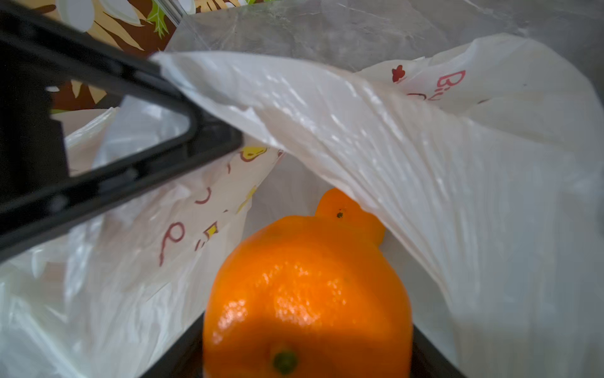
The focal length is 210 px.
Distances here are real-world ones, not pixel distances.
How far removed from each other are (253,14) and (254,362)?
23.49 inches

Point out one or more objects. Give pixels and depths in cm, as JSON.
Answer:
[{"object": "orange", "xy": [307, 294], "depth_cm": 6.1}]

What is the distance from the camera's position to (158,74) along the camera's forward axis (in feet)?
0.185

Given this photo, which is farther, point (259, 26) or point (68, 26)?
point (259, 26)

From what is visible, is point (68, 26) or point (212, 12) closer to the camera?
point (68, 26)

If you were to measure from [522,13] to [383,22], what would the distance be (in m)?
0.170

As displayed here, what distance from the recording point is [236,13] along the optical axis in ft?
1.664

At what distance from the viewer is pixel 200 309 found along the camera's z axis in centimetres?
15.4

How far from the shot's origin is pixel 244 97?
6.4 cm

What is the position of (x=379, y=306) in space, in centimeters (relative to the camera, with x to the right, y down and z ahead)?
(2.3, 3.2, 6.1)

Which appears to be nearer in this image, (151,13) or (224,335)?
(224,335)

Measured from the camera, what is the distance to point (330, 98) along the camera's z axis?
6.3cm

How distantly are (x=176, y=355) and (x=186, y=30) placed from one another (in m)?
0.729

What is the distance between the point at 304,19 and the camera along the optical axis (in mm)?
412

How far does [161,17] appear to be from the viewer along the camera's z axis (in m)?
0.605

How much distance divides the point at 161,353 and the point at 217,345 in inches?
4.88

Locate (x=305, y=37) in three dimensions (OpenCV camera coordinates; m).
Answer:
(0.008, -0.261, 0.393)

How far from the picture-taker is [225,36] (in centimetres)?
49.0
